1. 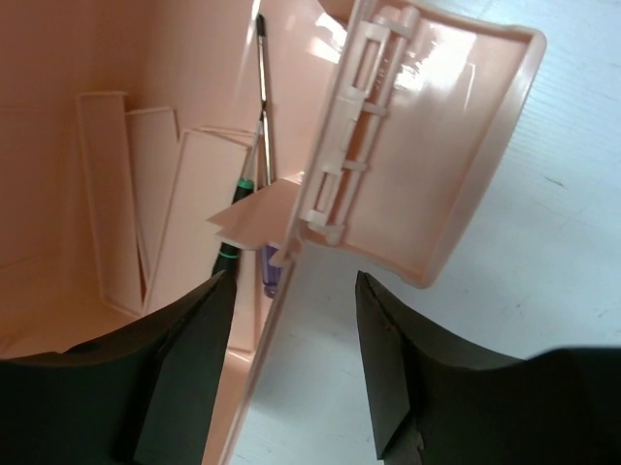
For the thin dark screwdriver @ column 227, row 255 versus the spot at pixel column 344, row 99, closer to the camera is the spot at pixel column 344, row 99.
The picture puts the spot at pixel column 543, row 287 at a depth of 9 in.
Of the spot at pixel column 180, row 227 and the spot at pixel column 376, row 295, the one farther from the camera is the spot at pixel column 180, row 227.
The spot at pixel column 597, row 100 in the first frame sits 8 in from the camera.
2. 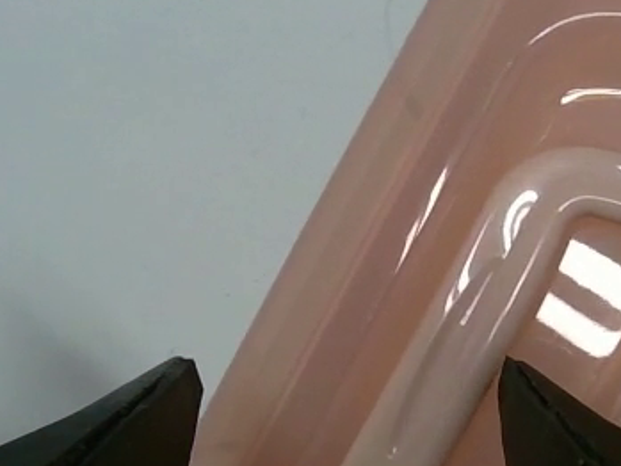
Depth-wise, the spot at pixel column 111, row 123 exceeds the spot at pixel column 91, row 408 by 15 in.
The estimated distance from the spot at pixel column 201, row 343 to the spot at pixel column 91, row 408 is 12 in.
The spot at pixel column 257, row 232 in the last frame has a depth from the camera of 17 in.
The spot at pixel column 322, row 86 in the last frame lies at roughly 17 in from the camera.
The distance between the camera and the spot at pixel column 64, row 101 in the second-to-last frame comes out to 10 in.
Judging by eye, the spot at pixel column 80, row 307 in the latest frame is 19 in from the camera.
